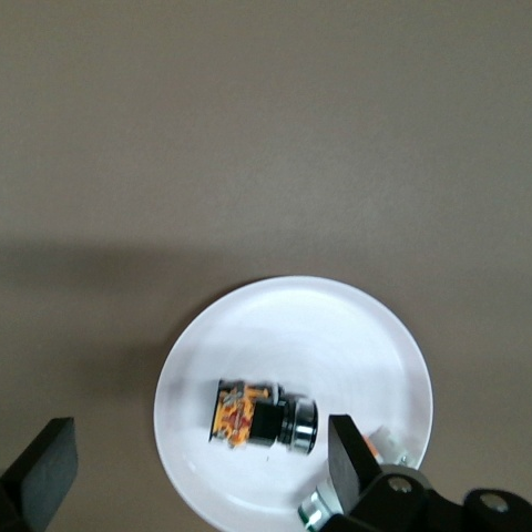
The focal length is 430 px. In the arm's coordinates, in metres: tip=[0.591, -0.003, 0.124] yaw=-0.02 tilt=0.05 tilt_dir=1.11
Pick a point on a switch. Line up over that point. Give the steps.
Switch: at (255, 416)
Where the gripper would land: (208, 343)
Gap right in the picture ≈ 0.029 m
Gap up in the picture ≈ -0.041 m
Picture right, in the arm's axes = (cos(yaw), sin(yaw)) = (cos(-0.02), sin(-0.02)) = (1.000, -0.020)
Picture up, in the arm's axes = (-sin(yaw), cos(yaw)) = (0.020, 1.000)
Move = gap right × picture right + gap up × picture up = 0.029 × (1.000, -0.020) + (-0.041) × (0.020, 1.000) = (0.028, -0.042) m
Target = tip + move = (0.591, -0.003) + (0.028, -0.042) = (0.619, -0.045) m
Distance to move = √(0.028² + (-0.042)²) = 0.050 m
Lined up to begin with (within 0.02 m)? 0.050 ≥ 0.02, so no
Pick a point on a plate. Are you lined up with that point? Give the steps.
Plate: at (316, 328)
Where the gripper would land: (208, 343)
Gap right in the picture ≈ 0.073 m
Gap up in the picture ≈ 0.008 m
Picture right, in the arm's axes = (cos(yaw), sin(yaw)) = (cos(-0.02), sin(-0.02)) = (1.000, -0.020)
Picture up, in the arm's axes = (-sin(yaw), cos(yaw)) = (0.020, 1.000)
Move = gap right × picture right + gap up × picture up = 0.073 × (1.000, -0.020) + 0.008 × (0.020, 1.000) = (0.073, 0.007) m
Target = tip + move = (0.591, -0.003) + (0.073, 0.007) = (0.664, 0.004) m
Distance to move = √(0.073² + 0.007²) = 0.073 m
Lined up (within 0.02 m)? 0.073 ≥ 0.02, so no
